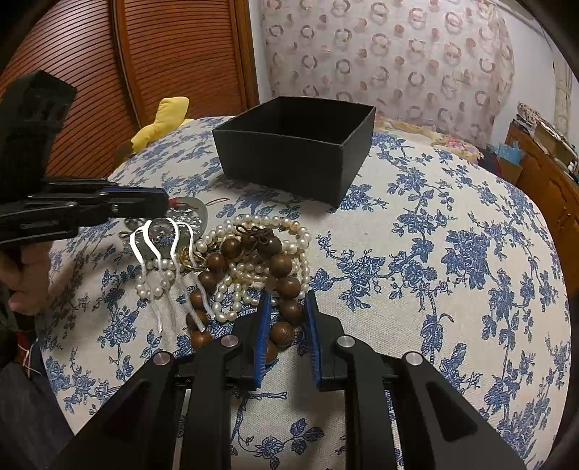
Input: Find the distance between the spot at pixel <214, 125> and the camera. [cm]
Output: 35.8 centimeters.
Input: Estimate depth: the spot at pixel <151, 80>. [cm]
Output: 59.6 centimeters.
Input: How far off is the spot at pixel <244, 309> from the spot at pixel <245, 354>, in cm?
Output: 5.7 centimeters.
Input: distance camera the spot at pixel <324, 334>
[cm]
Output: 8.5 centimeters.
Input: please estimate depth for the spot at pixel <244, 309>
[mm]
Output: 130 millimeters.
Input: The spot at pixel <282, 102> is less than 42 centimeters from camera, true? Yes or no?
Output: Yes.
